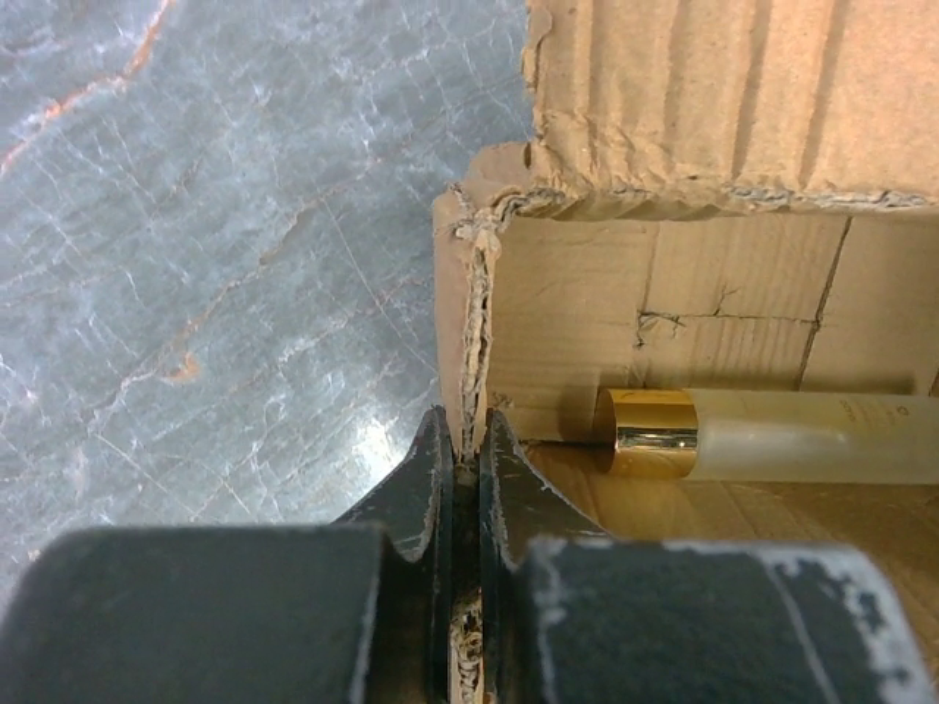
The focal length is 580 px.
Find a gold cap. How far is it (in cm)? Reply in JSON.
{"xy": [647, 426], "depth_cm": 25.5}
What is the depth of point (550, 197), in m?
0.105
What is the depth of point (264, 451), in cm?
30.1
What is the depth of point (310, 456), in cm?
30.2
